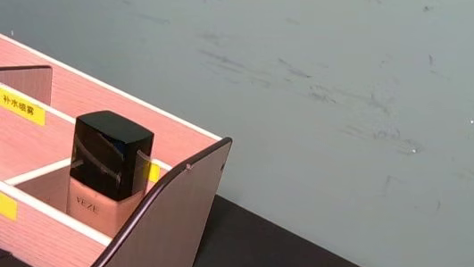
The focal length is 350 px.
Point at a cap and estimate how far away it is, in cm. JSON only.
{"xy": [112, 146], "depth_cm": 19.2}
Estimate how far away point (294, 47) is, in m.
0.386
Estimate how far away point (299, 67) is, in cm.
39.2
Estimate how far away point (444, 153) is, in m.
0.381
